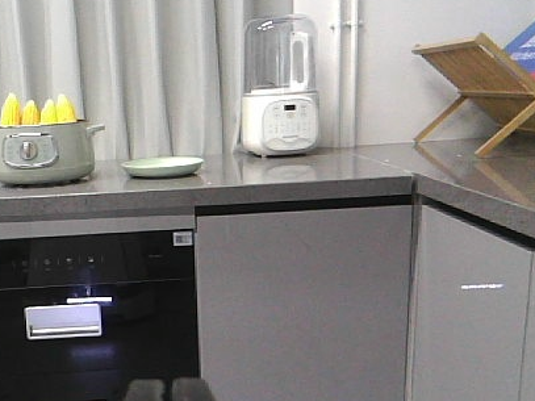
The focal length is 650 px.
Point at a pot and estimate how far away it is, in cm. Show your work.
Location: (25, 154)
Endpoints: (37, 125), (41, 183)
Apparent span = √((41 − 37)² + (183 − 125)²) = 58 px
Real span ≈ 12.3 cm
Depth = focal length × real span / apparent span = 650 × 12.3 / 58 = 137.8 cm
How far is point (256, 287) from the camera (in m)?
1.41
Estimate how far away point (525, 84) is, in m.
1.43
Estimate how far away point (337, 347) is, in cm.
145.2
